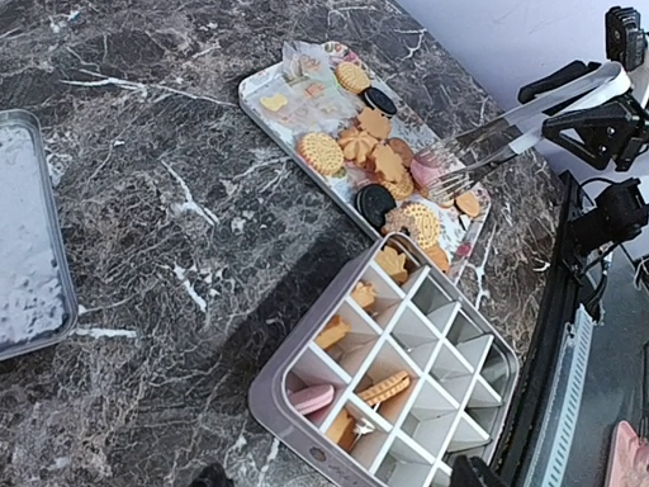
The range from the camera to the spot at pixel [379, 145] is 441 mm.
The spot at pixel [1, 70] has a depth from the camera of 286 mm.
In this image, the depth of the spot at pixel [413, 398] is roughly 297 mm.
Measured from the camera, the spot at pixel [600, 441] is 477 mm away.
